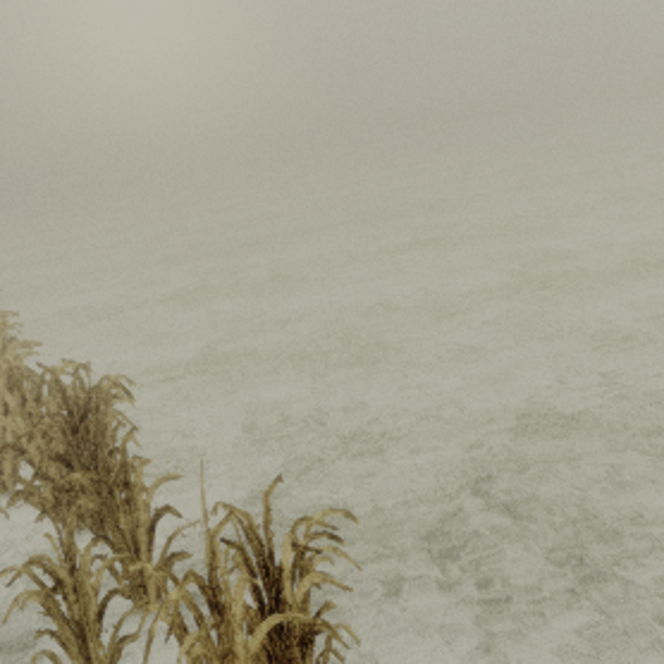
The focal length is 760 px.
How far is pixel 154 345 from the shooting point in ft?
41.4

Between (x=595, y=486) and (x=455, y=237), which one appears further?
(x=455, y=237)

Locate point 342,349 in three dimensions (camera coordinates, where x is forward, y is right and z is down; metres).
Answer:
(10.59, 0.19, 0.21)

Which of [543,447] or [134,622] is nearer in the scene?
[134,622]

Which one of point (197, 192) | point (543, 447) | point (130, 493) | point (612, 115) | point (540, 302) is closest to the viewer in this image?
point (130, 493)

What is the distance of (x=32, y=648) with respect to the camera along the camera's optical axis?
553 cm

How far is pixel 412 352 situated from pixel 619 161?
18.9 m

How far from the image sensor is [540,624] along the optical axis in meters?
4.69

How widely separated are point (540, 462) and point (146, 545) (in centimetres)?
325

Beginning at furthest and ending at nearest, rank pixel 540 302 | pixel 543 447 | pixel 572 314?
1. pixel 540 302
2. pixel 572 314
3. pixel 543 447

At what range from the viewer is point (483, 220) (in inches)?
721

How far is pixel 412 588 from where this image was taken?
5.30 metres

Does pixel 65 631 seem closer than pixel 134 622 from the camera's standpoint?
Yes

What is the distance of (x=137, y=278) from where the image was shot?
18805 millimetres

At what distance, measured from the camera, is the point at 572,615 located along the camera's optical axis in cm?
470

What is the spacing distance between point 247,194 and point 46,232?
9020 millimetres

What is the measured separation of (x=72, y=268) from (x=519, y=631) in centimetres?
1955

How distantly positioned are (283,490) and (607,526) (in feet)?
9.34
